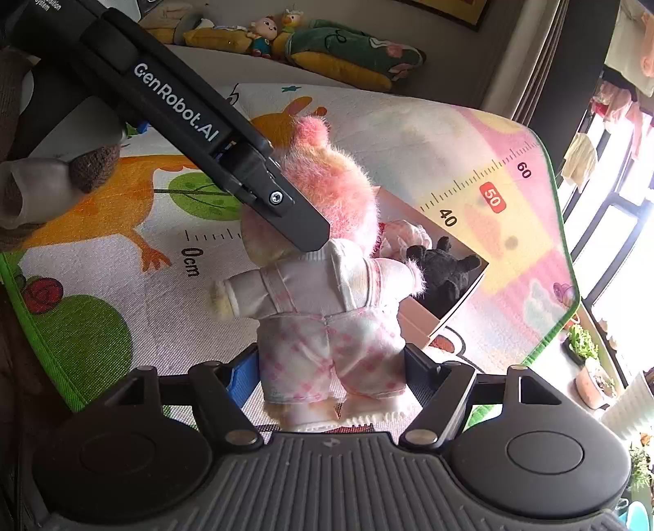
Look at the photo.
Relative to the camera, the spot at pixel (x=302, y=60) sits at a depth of 1003 millimetres.
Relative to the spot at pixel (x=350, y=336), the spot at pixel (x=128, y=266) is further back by 116 millimetres.
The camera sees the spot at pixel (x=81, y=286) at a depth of 194 millimetres.
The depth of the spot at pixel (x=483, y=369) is 293 millimetres.
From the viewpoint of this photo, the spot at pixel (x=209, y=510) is 35 millimetres away.
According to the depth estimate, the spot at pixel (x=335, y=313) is 120 millimetres from the camera.
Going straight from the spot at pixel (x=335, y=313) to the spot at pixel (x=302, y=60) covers 1255 millimetres.
